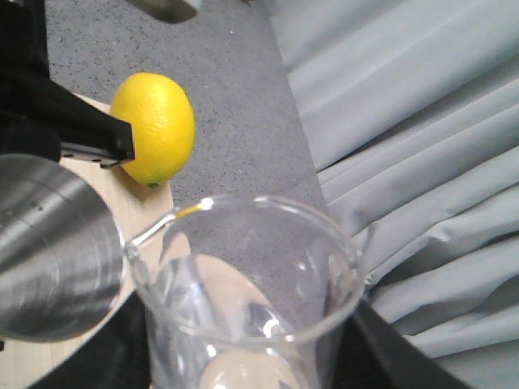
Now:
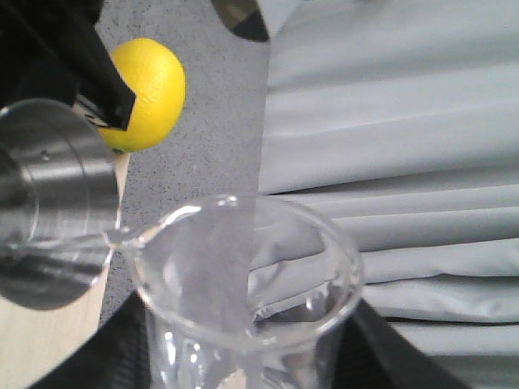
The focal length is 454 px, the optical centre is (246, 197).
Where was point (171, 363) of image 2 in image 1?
moved
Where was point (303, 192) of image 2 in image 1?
[359, 150]
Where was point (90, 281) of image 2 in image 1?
[110, 303]
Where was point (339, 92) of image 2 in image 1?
[355, 39]
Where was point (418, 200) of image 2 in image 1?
[479, 107]
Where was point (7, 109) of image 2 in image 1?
moved
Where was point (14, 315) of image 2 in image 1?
hidden
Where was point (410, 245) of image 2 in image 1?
[490, 156]
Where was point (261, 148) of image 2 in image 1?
[302, 126]
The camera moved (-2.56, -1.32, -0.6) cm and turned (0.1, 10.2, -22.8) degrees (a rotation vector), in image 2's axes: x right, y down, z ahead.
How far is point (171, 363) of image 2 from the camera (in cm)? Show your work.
Same point in image 1: it moved, so can't triangulate
Depth by eye: about 9.2 cm
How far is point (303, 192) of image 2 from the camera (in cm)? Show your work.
Same point in image 1: (359, 150)
Lens distortion: small
With the camera's turn undone = (359, 150) rotated by (-0.1, -10.2, 22.8) degrees = (287, 183)
Shift in x = 287 - 303 = -16 px
Pixels from centre = 287 - 246 = 41 px
Depth = (focal length * move right - pixels from centre * move ahead) / shift = (454 * (-2.56) - 41 * (-0.6)) / (-16) = (-1162.24 - (-24.6)) / (-16) = -1137.64 / (-16) = 71.1 cm
